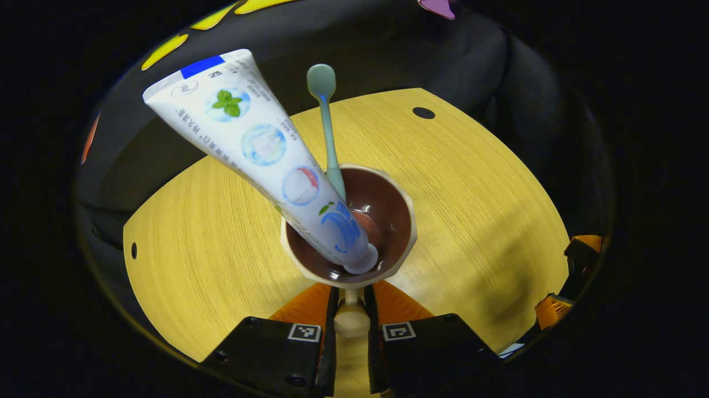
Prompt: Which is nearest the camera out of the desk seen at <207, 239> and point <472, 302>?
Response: point <472, 302>

